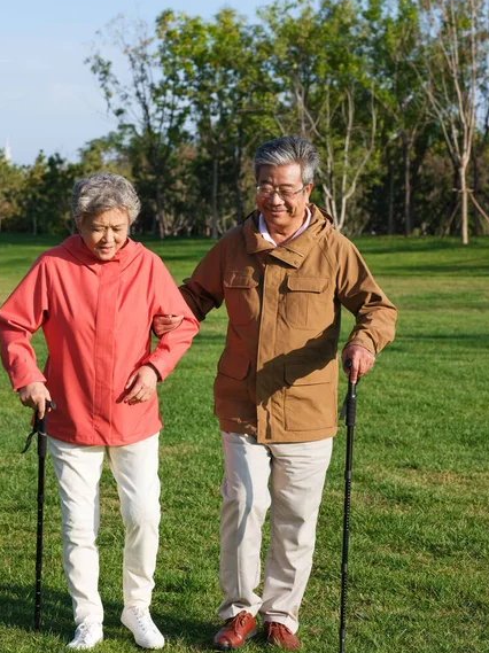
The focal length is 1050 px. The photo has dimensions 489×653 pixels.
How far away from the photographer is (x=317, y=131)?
1900 inches

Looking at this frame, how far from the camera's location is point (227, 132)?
53897 mm

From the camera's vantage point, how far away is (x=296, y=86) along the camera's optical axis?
47.6 m

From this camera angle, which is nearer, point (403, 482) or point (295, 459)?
point (295, 459)

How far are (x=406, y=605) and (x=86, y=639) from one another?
150cm

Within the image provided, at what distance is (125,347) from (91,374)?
6.8 inches

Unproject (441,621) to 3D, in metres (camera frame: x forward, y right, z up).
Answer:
(4.56, 0.86, -1.28)

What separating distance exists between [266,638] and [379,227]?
2251 inches

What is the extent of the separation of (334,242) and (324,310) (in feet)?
0.92

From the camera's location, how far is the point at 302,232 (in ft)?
14.1

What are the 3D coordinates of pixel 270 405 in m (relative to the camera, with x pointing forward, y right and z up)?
(4.19, 0.10, -0.32)

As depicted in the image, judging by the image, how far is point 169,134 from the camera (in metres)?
54.5

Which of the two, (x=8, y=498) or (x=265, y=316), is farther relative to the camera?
(x=8, y=498)

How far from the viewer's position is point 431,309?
21.0m

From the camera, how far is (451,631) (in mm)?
4435

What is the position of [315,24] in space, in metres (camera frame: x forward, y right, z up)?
(47.98, 3.24, 13.85)

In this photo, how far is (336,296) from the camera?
4.36 meters

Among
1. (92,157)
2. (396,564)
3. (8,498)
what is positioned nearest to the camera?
(396,564)

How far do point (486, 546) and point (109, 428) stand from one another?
2496 mm

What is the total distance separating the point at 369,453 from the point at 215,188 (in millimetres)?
46709

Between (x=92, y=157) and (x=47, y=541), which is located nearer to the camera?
(x=47, y=541)

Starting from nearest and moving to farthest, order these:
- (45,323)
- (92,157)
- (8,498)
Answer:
1. (45,323)
2. (8,498)
3. (92,157)

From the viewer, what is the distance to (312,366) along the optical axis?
14.0 ft
